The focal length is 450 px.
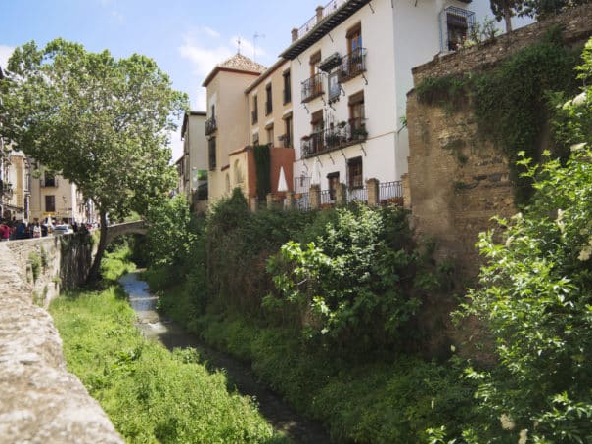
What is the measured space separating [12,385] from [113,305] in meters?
18.3

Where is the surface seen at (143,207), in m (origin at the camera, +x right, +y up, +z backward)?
(-7.21, 0.69, -22.56)

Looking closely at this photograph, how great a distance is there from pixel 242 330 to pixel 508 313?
11.8 metres

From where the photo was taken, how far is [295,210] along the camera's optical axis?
15.3 meters

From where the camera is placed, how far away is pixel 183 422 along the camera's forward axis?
9.12 m

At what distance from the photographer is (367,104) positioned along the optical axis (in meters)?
17.5

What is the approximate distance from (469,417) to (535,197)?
12.1 feet

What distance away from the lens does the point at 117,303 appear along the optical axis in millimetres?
19303

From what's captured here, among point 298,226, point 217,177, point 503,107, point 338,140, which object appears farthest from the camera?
point 217,177

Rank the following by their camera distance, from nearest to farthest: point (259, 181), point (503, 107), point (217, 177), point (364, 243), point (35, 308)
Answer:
point (35, 308) → point (503, 107) → point (364, 243) → point (259, 181) → point (217, 177)

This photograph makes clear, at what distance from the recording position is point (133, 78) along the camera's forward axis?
23325 millimetres

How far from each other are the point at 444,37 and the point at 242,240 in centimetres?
1074

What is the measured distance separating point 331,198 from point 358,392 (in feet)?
30.2

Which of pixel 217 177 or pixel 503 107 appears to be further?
pixel 217 177

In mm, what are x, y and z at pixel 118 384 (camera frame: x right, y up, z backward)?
(-3834, -3574, -10411)

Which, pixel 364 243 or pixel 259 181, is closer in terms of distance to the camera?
pixel 364 243

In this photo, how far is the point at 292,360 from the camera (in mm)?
12045

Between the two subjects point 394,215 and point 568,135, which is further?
point 394,215

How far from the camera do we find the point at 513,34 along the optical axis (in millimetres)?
8493

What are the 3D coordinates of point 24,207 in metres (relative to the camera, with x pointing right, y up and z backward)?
(-23.22, 1.25, -41.72)

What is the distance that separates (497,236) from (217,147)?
942 inches

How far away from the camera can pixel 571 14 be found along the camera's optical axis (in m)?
7.63

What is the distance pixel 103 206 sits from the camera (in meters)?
21.6
